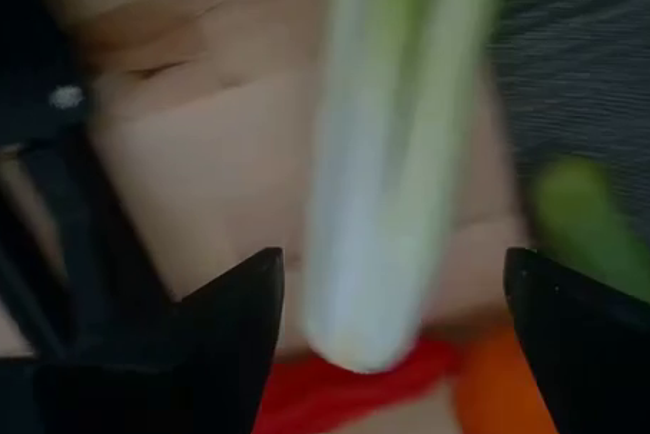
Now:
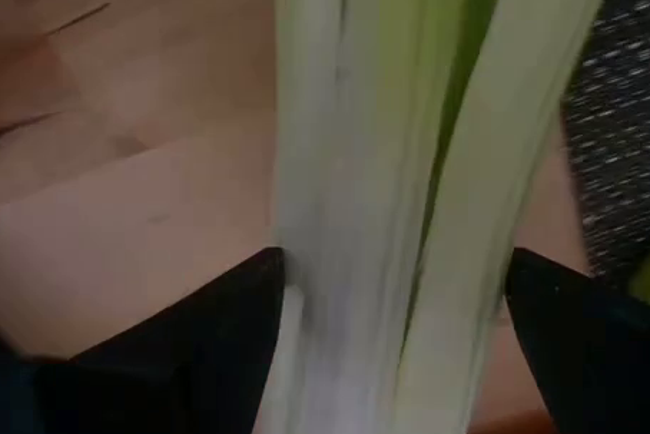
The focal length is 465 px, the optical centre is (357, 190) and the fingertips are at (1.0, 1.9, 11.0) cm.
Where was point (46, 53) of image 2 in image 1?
[193, 26]
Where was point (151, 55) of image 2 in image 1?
[254, 29]
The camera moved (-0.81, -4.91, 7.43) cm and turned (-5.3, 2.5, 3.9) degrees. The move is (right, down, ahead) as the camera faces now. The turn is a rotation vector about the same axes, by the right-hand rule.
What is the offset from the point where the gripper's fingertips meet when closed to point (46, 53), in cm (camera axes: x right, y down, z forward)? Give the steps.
Match in image 1: (193, 26)
Lens distortion: small
With the camera's turn undone = (193, 26) rotated by (5.3, -2.5, -3.9) degrees = (150, -14)
Disparity in x = 150 - 46 = 104 px
Pixels from centre = 150 - 357 = -207 px
Depth = (focal length × move right - pixels from centre × move ahead) / disparity = (465 × (-0.81) - (-207) × 7.43) / 104 = (-376.65 - (-1538.01)) / 104 = 1161.36 / 104 = 11.2 cm
Right of the camera = (x - centre x) × depth / focal length = (46 - 357) × 11.2 / 465 = -7.5 cm
Down from the camera = (y - centre y) × depth / focal length = (53 - 190) × 11.2 / 465 = -3.3 cm
Offset = (right, down, depth) - fingertips = (-7.5, -3.3, 11.2) - (1.0, 1.9, 11.0) = (-8.5, -5.2, 0.2) cm
If I closed now, would that point be between the fingertips? no
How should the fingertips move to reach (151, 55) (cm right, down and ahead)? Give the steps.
Match in image 1: (254, 29)
Lens distortion: small
With the camera's turn undone = (254, 29) rotated by (5.3, -2.5, -3.9) degrees = (215, -14)
Disparity in y = -14 - 55 = -69 px
Pixels from centre = -14 - 190 = -204 px
Depth = (focal length × move down - pixels from centre × move ahead) / disparity = (465 × (-4.91) - (-204) × 7.43) / (-69) = (-2283.15 - (-1515.72)) / (-69) = -767.43 / (-69) = 11.1 cm
Right of the camera = (x - centre x) × depth / focal length = (151 - 357) × 11.1 / 465 = -4.9 cm
Down from the camera = (y - centre y) × depth / focal length = (55 - 190) × 11.1 / 465 = -3.2 cm
Offset = (right, down, depth) - fingertips = (-4.9, -3.2, 11.1) - (1.0, 1.9, 11.0) = (-5.9, -5.1, 0.1) cm
If I closed now, would that point be between the fingertips? no
